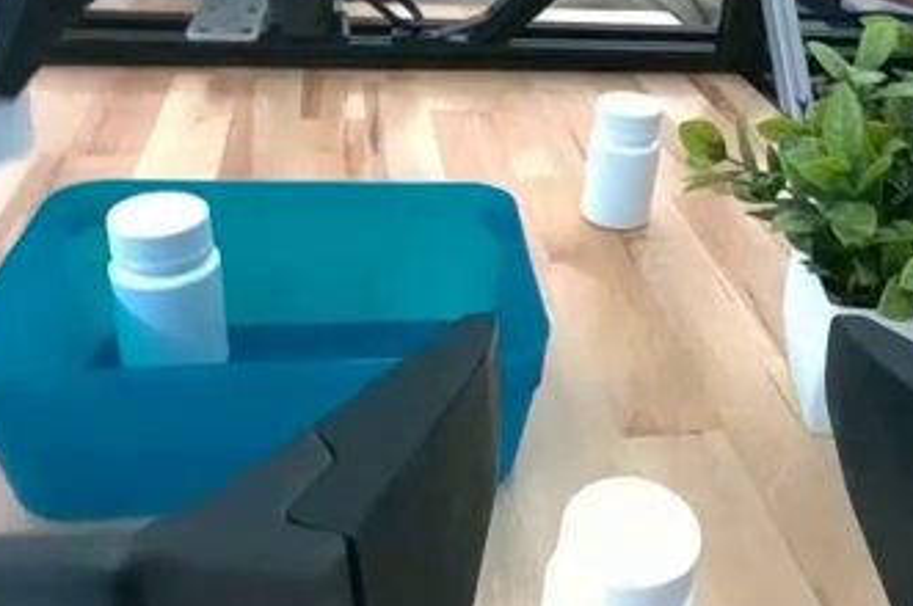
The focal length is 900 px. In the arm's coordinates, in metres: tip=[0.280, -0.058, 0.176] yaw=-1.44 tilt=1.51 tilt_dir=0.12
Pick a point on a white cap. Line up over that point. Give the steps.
White cap: at (624, 560)
Going straight down, the gripper lands: below the picture
Error right in the picture ≈ 0.011 m
Error up in the picture ≈ 0.073 m
Picture right, in the arm's axes = (cos(yaw), sin(yaw)) = (cos(-1.44), sin(-1.44)) = (0.130, -0.991)
Picture up, in the arm's axes = (-sin(yaw), cos(yaw)) = (0.991, 0.130)
Move = error right × picture right + error up × picture up = 0.011 × (0.130, -0.991) + 0.073 × (0.991, 0.130) = (0.074, -0.001) m
Goal = tip + move = (0.280, -0.058) + (0.074, -0.001) = (0.354, -0.059) m
Distance to move = √(0.074² + (-0.001)²) = 0.074 m
Lined up before moving (within 0.02 m)? 0.074 ≥ 0.02, so no
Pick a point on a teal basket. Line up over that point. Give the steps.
Teal basket: at (362, 260)
Going straight down, the gripper lands: below the picture
Error right in the picture ≈ -0.100 m
Error up in the picture ≈ 0.279 m
Picture right, in the arm's axes = (cos(yaw), sin(yaw)) = (cos(-1.44), sin(-1.44)) = (0.130, -0.991)
Picture up, in the arm's axes = (-sin(yaw), cos(yaw)) = (0.991, 0.130)
Move = error right × picture right + error up × picture up = -0.100 × (0.130, -0.991) + 0.279 × (0.991, 0.130) = (0.263, 0.135) m
Goal = tip + move = (0.280, -0.058) + (0.263, 0.135) = (0.543, 0.077) m
Distance to move = √(0.263² + 0.135²) = 0.296 m
Lined up before moving (within 0.02 m)? 0.296 ≥ 0.02, so no
